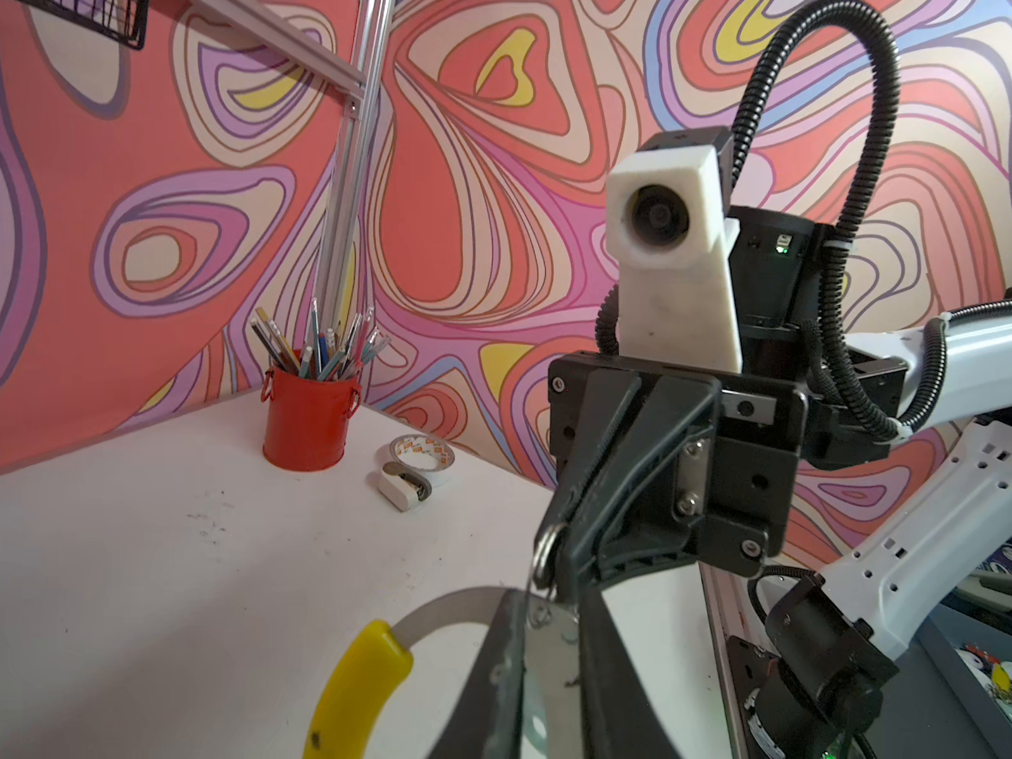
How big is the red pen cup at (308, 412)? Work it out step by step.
True size ≈ 11.2 cm
Edge pixels: (300, 470), (313, 381)
Size in pixels = √((313 - 300)² + (470 - 381)²) = 90 px
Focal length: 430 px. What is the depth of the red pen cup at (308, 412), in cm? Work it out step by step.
Distance = focal length · true size / size in pixels = 430 · 11.2 / 90 = 53.5 cm
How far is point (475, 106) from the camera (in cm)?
64.3
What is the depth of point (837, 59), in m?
0.533
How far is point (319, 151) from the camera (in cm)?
65.2
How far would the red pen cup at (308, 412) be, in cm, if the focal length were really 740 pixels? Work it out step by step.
Distance = focal length · true size / size in pixels = 740 · 11.2 / 90 = 92.1 cm
